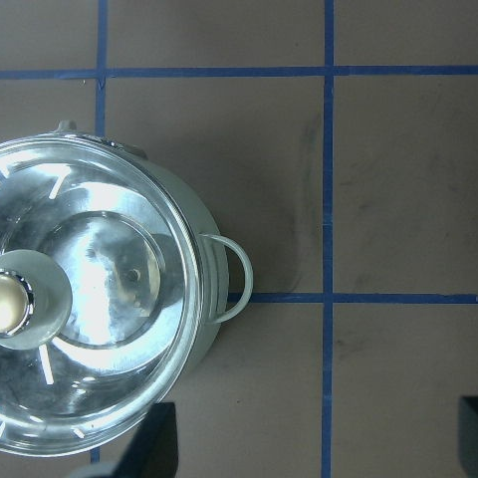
Teleop check — nudging the hand 20 cm forward, would it still be short of the lid at (63, 194)? (Y/N)
Y
Give me the in-plane correction for aiming the gripper at the lid at (63, 194). (Unit: cm) Roughly is fine.
21 cm left, then 7 cm up
